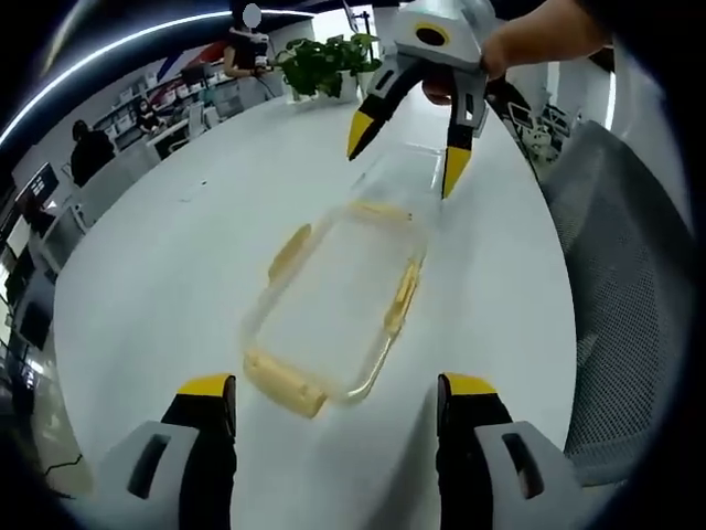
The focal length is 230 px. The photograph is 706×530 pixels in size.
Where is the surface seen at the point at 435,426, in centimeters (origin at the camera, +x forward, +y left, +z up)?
(11.9, -5.7, -10.4)

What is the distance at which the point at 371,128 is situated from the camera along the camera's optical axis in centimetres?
19.3

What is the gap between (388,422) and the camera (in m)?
0.127

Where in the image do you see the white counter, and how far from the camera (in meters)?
(166, 276), 0.235 meters

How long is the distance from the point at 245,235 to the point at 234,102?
2210 mm

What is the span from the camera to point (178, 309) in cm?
20.1

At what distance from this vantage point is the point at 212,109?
196.7 centimetres

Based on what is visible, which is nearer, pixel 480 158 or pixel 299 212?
pixel 299 212

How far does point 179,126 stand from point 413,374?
3.530 m

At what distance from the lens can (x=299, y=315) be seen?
0.185 metres

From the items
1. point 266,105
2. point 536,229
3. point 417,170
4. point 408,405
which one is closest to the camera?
point 408,405

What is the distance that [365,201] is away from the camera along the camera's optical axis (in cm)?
27.0

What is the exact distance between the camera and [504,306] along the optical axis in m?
0.166

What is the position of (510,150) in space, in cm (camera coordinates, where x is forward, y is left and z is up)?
(36.7, -35.0, 25.3)

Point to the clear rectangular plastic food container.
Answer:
(337, 304)

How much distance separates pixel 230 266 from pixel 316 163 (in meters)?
0.221

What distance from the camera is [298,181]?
32.2 cm

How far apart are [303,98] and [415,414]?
3.441 ft

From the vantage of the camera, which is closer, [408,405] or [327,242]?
[408,405]
